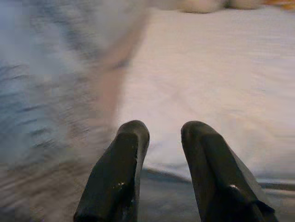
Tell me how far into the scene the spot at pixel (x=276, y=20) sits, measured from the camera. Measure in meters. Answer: 0.887 m
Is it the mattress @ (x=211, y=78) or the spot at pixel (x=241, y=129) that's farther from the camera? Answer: the mattress @ (x=211, y=78)
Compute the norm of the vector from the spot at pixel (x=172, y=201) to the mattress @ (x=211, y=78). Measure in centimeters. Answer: 32.3 cm
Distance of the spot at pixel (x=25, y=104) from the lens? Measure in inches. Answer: 8.4 in
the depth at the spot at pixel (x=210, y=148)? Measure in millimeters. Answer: 70 mm
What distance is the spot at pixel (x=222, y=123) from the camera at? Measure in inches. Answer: 14.7 in
